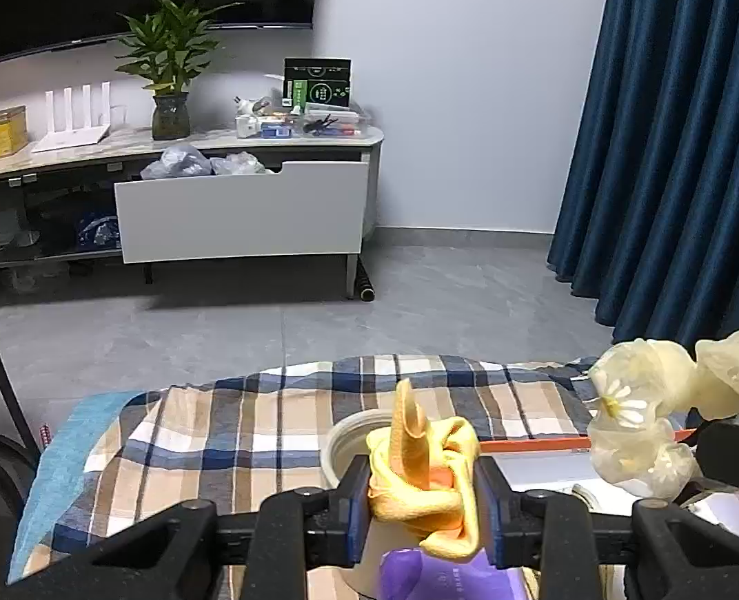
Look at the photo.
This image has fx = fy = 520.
Q1. Which is closer to the camera if you compare the spot at pixel (x=351, y=314) and the purple pouch? It may not be in the frame, in which case answer "n/a".
A1. the purple pouch

Q2. Locate a TV console with one point. It may not be in the frame, in which case answer "n/a".
A2. (x=185, y=206)

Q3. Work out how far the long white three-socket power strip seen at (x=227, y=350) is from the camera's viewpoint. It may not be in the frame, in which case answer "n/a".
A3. n/a

Q4. Straight-line distance, the spot at pixel (x=358, y=319) to the spot at pixel (x=150, y=19)?
A4. roughly 98.7 centimeters

Q5. For this image, determine the depth of the plaid cloth seen at (x=233, y=433). It may not be in the frame, in which case answer "n/a".
A5. roughly 42.3 centimeters

